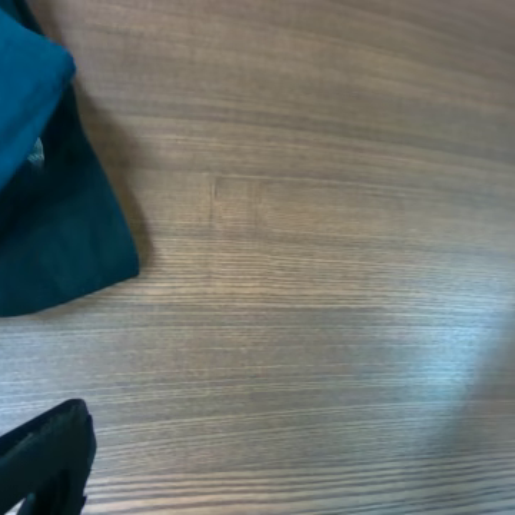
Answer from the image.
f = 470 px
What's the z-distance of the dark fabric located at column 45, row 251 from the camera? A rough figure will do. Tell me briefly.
I'd estimate 28 cm.
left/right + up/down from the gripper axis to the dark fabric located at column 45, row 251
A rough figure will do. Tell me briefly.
The gripper should go 16 cm left and 5 cm down.
